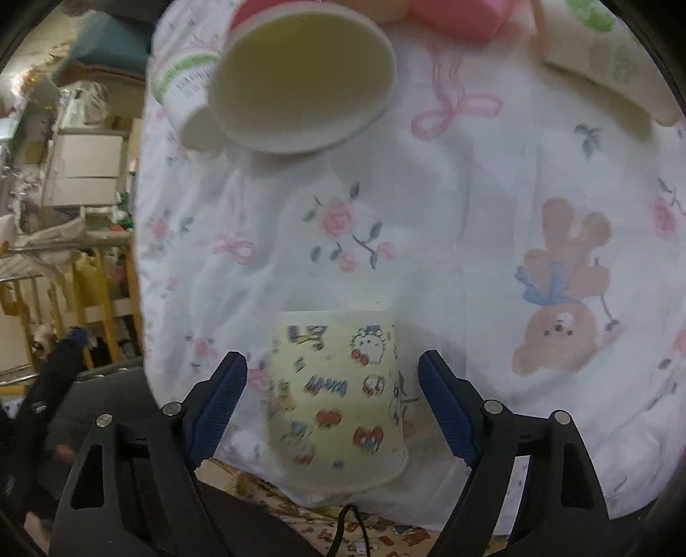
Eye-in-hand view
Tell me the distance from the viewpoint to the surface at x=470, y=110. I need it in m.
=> It's 0.094 m away.
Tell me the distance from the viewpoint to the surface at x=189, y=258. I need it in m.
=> It's 0.202 m away.
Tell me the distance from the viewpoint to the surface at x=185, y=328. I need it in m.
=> It's 0.215 m away.
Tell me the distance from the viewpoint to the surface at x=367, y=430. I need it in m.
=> It's 0.087 m away.
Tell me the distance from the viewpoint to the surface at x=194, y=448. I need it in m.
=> It's 0.060 m away.
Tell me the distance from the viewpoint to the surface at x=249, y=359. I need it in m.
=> It's 0.174 m away.
